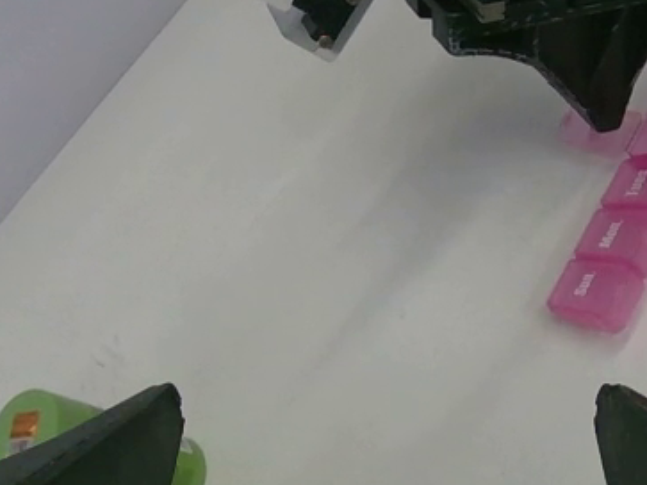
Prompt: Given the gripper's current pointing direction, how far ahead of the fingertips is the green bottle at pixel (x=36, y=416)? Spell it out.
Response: nine centimetres

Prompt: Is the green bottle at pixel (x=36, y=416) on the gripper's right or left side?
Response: left

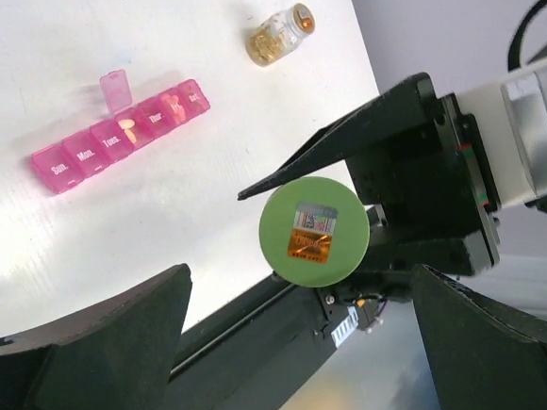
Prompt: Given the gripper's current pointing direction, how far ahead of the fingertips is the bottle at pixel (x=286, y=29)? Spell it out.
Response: forty-two centimetres

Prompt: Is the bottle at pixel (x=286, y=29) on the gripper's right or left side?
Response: left

